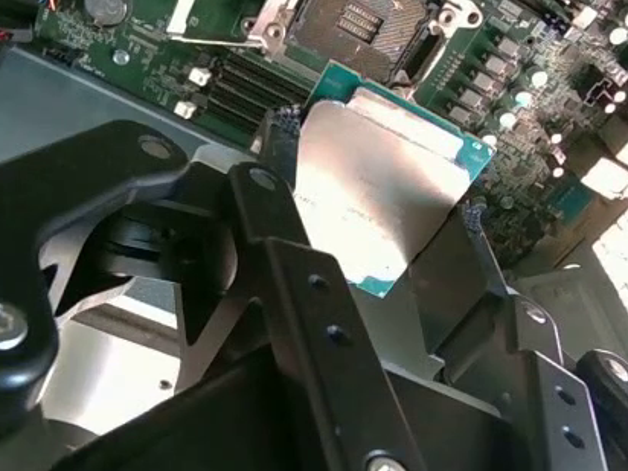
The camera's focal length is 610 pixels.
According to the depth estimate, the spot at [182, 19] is 0.25 m from the camera.
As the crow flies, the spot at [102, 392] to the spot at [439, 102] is 0.28 m.
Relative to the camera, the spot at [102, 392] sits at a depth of 0.40 m.
